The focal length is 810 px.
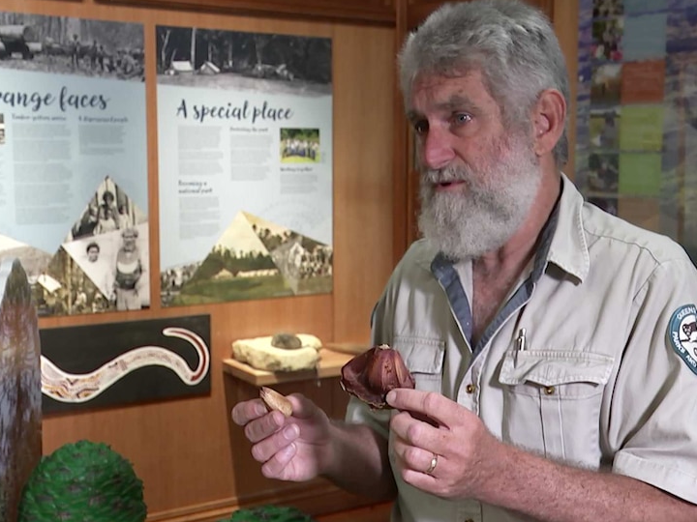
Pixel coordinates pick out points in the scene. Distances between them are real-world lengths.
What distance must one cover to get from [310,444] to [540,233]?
51 cm

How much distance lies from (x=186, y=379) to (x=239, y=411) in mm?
1438

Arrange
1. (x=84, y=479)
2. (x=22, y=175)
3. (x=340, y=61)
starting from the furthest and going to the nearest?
(x=340, y=61) → (x=22, y=175) → (x=84, y=479)

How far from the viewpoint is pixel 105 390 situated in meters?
2.45

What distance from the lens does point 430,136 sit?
4.20 ft

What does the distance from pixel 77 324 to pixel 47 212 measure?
1.14ft

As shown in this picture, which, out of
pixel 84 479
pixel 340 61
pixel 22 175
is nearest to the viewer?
pixel 84 479

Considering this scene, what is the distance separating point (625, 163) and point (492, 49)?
1.04 meters

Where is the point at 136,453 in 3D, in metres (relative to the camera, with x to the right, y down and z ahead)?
(-0.67, 0.61, 2.55)

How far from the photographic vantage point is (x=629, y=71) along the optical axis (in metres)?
2.14

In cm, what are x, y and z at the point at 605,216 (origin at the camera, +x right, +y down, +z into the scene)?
(42, -7, 133)

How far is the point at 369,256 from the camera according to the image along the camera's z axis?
2.94 meters

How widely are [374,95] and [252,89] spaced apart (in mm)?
477

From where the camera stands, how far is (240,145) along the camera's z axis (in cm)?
265

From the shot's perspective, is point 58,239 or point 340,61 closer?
point 58,239

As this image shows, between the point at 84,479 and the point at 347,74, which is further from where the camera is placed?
the point at 347,74

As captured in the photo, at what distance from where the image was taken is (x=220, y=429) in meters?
2.70

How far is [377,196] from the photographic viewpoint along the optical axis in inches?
116

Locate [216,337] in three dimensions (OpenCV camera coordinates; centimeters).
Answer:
(-44, 25, 265)

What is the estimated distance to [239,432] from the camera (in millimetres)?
2732

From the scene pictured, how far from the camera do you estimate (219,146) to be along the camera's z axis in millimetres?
2607

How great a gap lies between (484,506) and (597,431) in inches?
8.0
